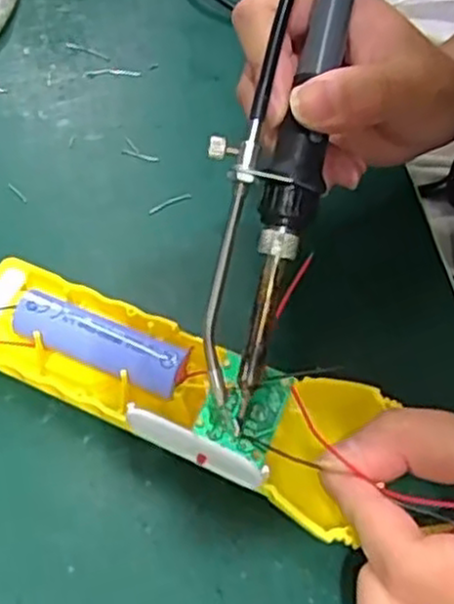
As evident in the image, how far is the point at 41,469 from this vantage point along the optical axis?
0.269m

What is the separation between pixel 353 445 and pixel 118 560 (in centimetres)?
8.8

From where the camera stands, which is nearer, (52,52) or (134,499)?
(134,499)

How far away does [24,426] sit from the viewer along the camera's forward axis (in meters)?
0.276

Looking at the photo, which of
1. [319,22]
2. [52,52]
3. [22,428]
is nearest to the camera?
[319,22]

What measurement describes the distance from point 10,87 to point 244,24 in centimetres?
17.1

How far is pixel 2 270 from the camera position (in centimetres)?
29.2

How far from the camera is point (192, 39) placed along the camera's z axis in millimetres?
391

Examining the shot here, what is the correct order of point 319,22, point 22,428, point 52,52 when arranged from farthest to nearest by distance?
1. point 52,52
2. point 22,428
3. point 319,22

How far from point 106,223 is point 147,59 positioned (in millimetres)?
114

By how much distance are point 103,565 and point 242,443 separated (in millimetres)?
61

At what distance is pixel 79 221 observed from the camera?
32.5 centimetres

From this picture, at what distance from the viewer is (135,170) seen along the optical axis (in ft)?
1.130

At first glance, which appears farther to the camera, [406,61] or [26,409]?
[26,409]

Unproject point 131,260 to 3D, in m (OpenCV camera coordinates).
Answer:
(-0.043, -0.019, 0.325)

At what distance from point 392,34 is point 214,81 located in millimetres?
133

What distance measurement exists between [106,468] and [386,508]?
0.329 ft

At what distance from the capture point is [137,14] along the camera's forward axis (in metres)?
0.404

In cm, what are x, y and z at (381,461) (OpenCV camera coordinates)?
(4.6, 4.7, 23.7)

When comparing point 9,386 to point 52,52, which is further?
point 52,52

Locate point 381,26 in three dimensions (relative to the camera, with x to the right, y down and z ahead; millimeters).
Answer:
(57, -101, 261)

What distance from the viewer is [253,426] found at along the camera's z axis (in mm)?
256

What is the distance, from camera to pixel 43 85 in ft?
1.209
